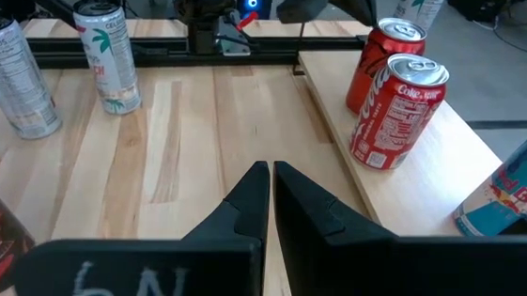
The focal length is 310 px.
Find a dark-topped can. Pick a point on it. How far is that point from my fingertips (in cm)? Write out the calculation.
Where the fingertips would meet: pixel (276, 175), depth ≈ 10.9 cm
Dark-topped can: pixel (100, 17), depth ≈ 35.2 cm
Ahead = object depth − fingertip depth = 35.2 − 10.9 = 24.3 cm
Right of the fingertips ≈ -18.1 cm
Down from the fingertips ≈ -14.2 cm
Distance = √(ahead² + right² + down²) = √(24.3² + (-18.1)² + (-14.2)²) = 33.5 cm
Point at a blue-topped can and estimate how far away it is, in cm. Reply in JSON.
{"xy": [510, 196], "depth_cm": 25.1}
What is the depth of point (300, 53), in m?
0.535
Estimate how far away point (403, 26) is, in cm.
35.4
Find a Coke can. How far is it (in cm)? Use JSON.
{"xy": [406, 94], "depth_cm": 27.9}
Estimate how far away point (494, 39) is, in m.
2.645
